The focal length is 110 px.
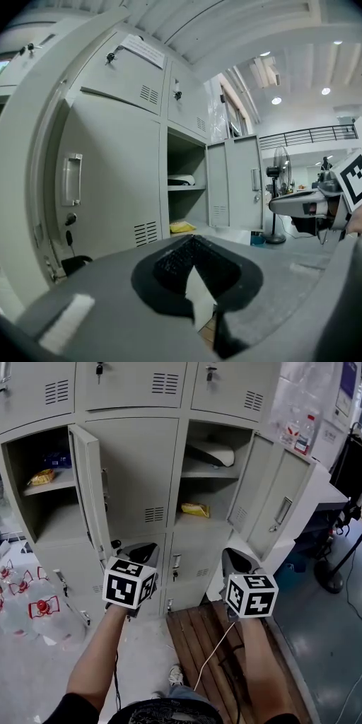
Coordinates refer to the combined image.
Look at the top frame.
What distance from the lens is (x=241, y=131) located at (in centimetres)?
388.4

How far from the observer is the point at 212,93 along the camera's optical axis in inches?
65.04

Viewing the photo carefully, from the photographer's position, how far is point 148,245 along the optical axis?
81 mm

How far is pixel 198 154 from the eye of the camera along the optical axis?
607 millimetres

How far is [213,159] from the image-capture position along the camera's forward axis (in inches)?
19.88

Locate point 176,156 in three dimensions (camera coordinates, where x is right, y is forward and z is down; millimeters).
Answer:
(-35, 762, -182)

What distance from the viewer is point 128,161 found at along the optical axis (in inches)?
10.25

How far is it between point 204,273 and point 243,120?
585.1 cm

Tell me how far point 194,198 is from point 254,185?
1.147 ft

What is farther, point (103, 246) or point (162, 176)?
point (162, 176)

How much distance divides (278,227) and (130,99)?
254.3cm

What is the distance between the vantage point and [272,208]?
15.6 centimetres

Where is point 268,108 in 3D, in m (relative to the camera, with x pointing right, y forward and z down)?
(4.341, 3.770, -3.768)

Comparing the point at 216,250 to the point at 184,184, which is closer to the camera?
the point at 216,250

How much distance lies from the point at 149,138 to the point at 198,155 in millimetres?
363

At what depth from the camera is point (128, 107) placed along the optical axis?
260 millimetres

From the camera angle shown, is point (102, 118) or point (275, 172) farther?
point (275, 172)
